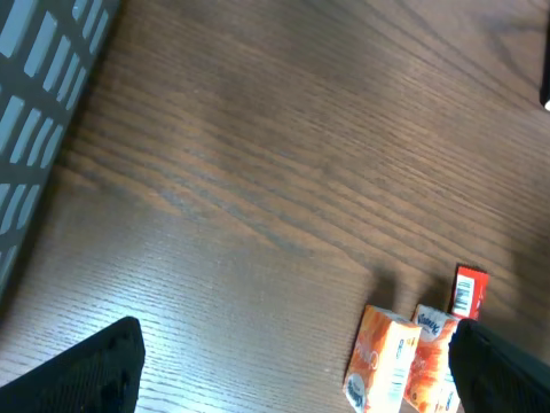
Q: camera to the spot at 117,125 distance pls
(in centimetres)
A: Maybe 27.1 cm.
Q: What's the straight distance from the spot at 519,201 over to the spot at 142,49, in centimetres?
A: Close to 34.7 cm.
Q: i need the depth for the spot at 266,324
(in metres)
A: It's roughly 0.291 m from the lens.
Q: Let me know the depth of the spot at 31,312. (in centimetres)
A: That's 26.1 cm.
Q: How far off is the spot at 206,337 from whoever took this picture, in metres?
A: 0.282 m.
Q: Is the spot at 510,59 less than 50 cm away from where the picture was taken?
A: yep
